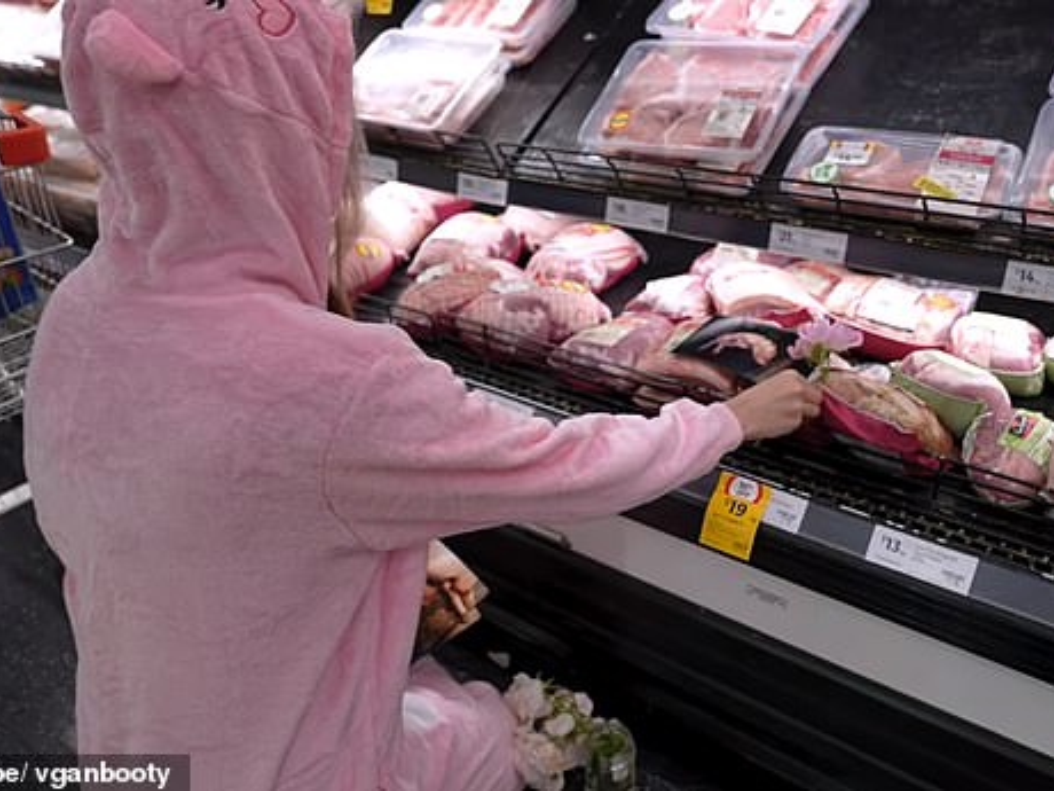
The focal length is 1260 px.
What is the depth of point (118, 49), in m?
1.027
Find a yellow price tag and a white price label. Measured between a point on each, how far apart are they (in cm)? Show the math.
Yellow price tag: pixel (734, 514), depth: about 145.7 cm
White price label: pixel (922, 560), depth: about 133.1 cm
Offset in the image plane: about 18.3 cm
Depth offset = 145.7 - 133.1 = 12.6 cm
Distance = sqrt(offset in the image plane^2 + depth offset^2) = sqrt(18.3^2 + 12.6^2) = 22.2 cm
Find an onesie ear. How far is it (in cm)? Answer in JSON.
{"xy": [129, 51], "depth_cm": 102.7}
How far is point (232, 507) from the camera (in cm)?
114.0
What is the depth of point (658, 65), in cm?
168.7
